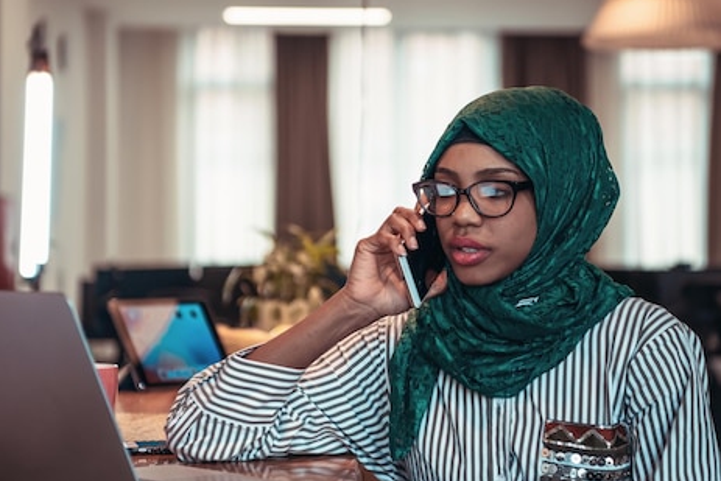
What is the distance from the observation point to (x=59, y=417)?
4.46 feet

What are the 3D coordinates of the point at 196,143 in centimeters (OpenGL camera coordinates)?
(-139, 82, -1192)

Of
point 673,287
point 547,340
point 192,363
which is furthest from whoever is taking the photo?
point 673,287

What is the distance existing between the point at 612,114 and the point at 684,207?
1011mm

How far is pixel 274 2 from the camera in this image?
33.4 feet

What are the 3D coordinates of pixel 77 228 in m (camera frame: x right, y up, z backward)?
(-2.12, 0.09, -10.51)

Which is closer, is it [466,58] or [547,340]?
[547,340]

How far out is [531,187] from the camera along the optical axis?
1777mm

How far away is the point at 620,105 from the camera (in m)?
11.8

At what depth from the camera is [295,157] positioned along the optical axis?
38.8 ft

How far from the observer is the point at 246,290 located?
16.0 feet

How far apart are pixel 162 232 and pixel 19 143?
4336mm

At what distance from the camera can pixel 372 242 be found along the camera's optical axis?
196cm

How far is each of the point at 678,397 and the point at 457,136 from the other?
1.43 feet

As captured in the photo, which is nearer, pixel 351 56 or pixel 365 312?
pixel 365 312

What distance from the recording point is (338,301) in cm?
195

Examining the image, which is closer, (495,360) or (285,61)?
(495,360)

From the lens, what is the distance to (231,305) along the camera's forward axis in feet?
23.9

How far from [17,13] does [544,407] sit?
637cm

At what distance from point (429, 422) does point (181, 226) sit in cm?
1030

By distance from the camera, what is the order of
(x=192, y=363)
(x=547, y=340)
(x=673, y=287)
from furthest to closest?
(x=673, y=287) → (x=192, y=363) → (x=547, y=340)

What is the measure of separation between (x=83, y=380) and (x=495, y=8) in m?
9.63

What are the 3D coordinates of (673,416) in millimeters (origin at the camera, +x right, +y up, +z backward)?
(372, -209, -1661)
